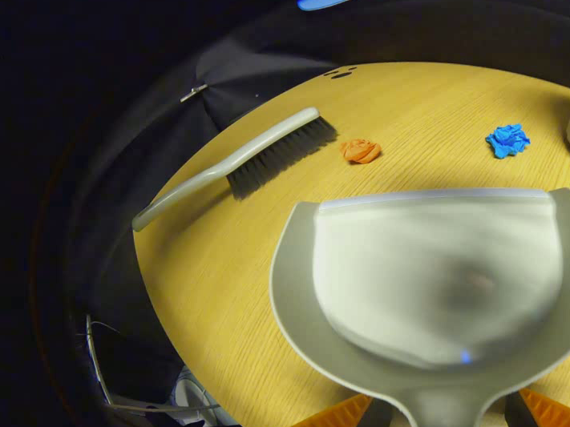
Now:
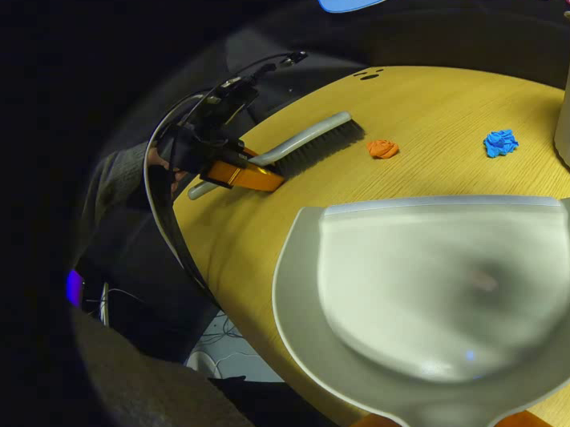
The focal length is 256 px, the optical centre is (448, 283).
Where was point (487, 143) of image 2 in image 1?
[493, 140]
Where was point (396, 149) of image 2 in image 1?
[378, 151]
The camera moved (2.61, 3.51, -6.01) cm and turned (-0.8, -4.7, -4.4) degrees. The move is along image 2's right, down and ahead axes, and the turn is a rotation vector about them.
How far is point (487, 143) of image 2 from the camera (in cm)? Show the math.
Match in image 1: (493, 140)
Lens distortion: too large to triangulate
Depth ≈ 26.5 cm
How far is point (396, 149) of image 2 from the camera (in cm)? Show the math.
Match in image 1: (378, 151)
Lens distortion: too large to triangulate
Depth ≈ 27.2 cm
